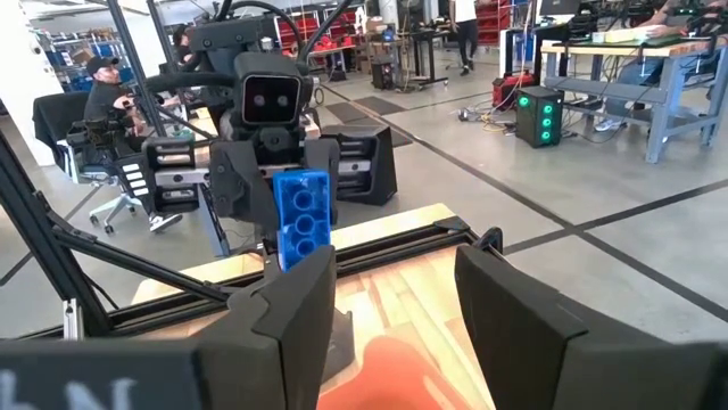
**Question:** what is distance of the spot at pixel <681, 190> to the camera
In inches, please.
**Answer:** 96.6 inches

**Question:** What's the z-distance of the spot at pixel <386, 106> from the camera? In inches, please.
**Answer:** 217.9 inches

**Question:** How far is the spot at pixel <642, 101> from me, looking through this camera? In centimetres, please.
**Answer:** 287.1 centimetres

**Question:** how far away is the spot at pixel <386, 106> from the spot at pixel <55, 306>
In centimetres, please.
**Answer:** 452.5 centimetres

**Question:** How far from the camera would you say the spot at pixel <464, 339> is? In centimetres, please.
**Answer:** 55.3 centimetres

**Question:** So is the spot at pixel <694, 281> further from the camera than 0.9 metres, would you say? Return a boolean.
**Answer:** true

